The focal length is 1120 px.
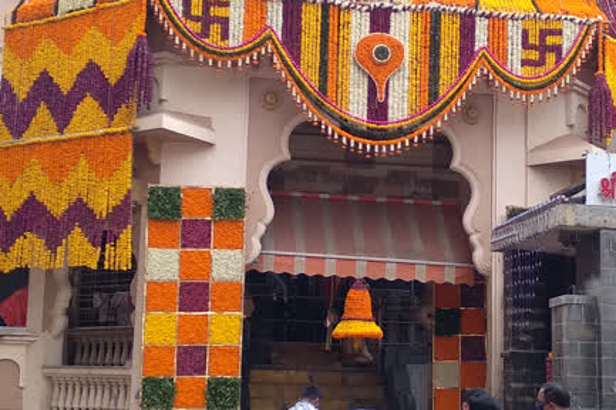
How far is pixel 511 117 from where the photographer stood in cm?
1440

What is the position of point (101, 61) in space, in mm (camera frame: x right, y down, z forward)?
(-2428, -1690, 13528)

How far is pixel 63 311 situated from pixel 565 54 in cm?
740

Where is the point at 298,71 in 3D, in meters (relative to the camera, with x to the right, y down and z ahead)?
(-0.11, -1.54, 13.07)

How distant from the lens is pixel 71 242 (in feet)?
44.4

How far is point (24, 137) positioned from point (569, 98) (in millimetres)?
6880

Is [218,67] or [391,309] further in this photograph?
[391,309]

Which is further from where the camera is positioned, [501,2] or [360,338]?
[360,338]

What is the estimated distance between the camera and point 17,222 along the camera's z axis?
45.9 feet

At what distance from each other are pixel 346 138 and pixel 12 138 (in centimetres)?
428

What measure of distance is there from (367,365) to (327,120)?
5.73m

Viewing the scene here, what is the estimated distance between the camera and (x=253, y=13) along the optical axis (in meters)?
13.1

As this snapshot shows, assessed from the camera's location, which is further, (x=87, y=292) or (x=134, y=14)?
(x=87, y=292)

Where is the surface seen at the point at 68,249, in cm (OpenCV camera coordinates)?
(-282, 53, 1357)

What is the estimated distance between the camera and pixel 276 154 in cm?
1390

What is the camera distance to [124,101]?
13.2 m

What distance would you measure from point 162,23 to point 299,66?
1.62 m

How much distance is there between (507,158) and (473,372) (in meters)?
2.93

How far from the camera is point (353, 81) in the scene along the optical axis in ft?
43.5

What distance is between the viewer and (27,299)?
16.0 metres

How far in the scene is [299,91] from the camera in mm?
13113
